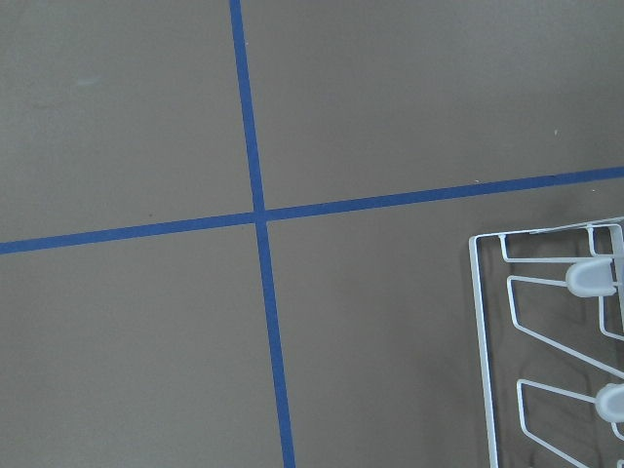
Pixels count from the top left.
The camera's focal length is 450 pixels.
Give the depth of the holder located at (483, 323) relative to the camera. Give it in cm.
Roughly 39.5 cm.
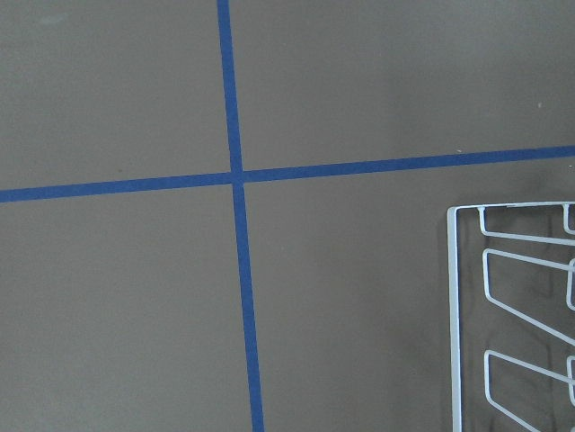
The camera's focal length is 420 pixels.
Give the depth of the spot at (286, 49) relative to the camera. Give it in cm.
Roughly 36.6 cm.
